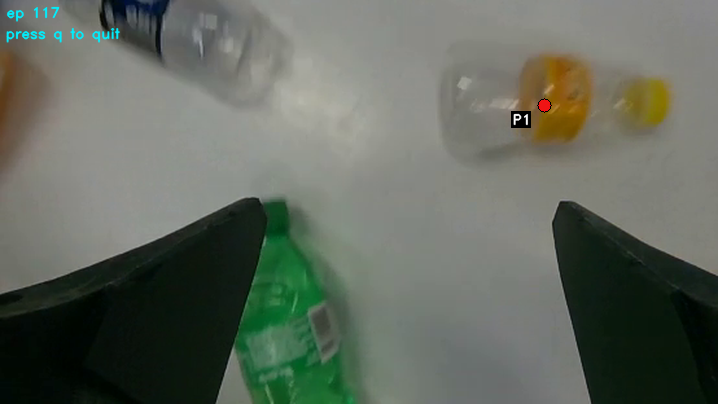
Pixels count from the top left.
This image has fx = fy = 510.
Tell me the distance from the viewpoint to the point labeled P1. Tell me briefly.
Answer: The camera is 30.9 centimeters from the point labeled P1.
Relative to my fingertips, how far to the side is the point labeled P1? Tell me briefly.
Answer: I'd say 7.7 centimeters right.
